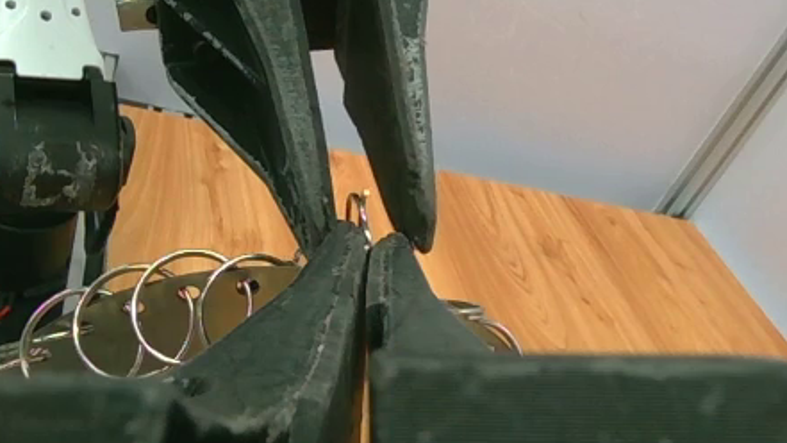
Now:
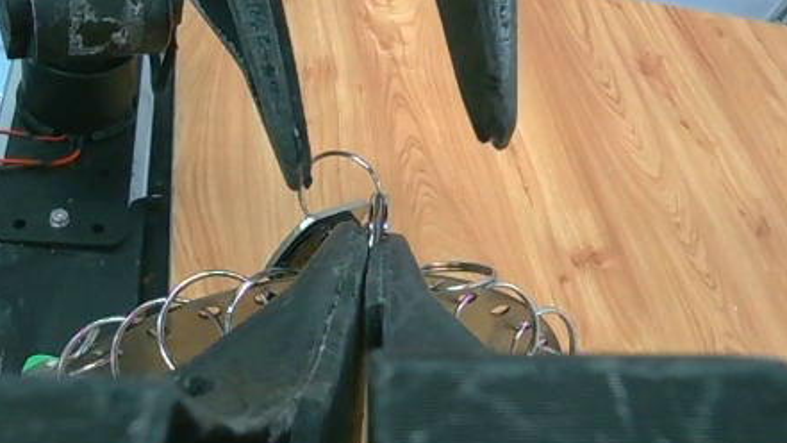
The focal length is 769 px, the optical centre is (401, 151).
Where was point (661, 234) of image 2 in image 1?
hidden
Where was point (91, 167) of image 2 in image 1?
[19, 323]
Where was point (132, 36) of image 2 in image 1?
[83, 190]
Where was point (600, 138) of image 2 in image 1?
[509, 312]
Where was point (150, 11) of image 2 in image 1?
[103, 168]
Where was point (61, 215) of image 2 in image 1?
out of view
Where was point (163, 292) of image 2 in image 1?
out of view
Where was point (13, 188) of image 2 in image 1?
out of view
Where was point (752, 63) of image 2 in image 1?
[642, 248]
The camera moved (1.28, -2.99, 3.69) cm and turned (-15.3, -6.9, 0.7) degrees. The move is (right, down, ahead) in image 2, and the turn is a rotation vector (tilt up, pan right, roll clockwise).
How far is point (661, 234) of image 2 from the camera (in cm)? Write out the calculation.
Match in image 1: hidden, so can't triangulate
Depth: about 57.7 cm
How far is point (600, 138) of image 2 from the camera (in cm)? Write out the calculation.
Match in image 1: (509, 312)
Lens distortion: small
With the camera's turn undone = (509, 312) rotated by (15.3, 6.9, -0.7) degrees = (604, 104)
Shift in y = 104 - 138 = -34 px
Pixels from centre = 104 - 151 = -47 px
Depth = (focal length * move down - pixels from centre * move ahead) / shift = (769 * (-2.99) - (-47) * 3.69) / (-34) = (-2299.31 - (-173.43)) / (-34) = -2125.88 / (-34) = 62.5 cm
